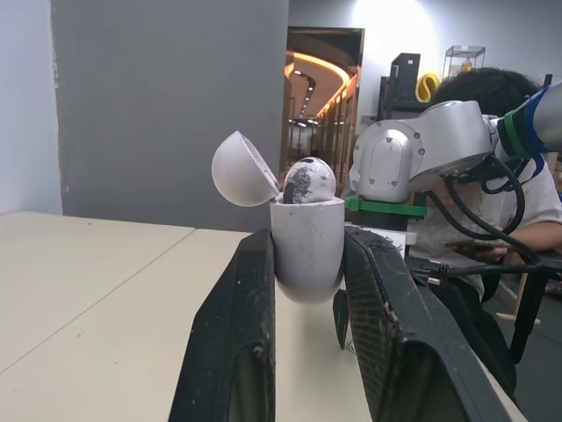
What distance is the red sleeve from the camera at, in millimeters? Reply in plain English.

I don't see the red sleeve anywhere in the frame.

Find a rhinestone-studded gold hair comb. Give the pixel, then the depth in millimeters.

The camera can't see the rhinestone-studded gold hair comb from here.

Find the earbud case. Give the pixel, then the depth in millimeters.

(306, 242), 87 mm

